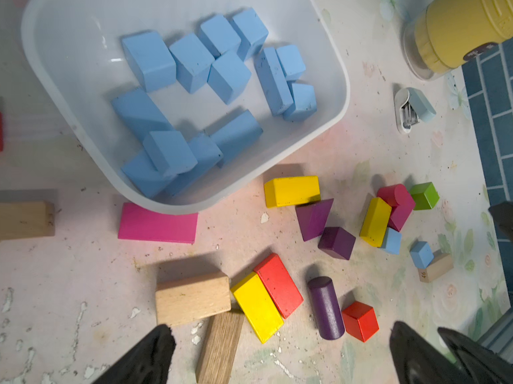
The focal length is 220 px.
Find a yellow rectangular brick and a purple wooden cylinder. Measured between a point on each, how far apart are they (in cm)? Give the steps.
Yellow rectangular brick: at (251, 293), depth ≈ 22.5 cm
Purple wooden cylinder: at (326, 305), depth ≈ 24.8 cm
Difference in the image plane ≈ 8.3 cm
Depth difference = 24.8 - 22.5 = 2.3 cm
Total distance = sqrt(difference in the image plane^2 + depth difference^2) = sqrt(8.3^2 + 2.3^2) = 8.6 cm
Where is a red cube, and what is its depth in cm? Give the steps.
Pixel: (359, 314)
Edges: (347, 332), (373, 309)
Size in the image = sqrt((373 - 347)^2 + (332 - 309)^2) = 35 px
Real size ≈ 4.2 cm
Distance = focal length * real size / size in the image = 220 * 4.2 / 35 = 26.4 cm
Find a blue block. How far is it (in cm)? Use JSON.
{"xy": [151, 61], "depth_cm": 18.8}
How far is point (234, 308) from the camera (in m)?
0.23
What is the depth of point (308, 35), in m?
0.25
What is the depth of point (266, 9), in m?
0.25
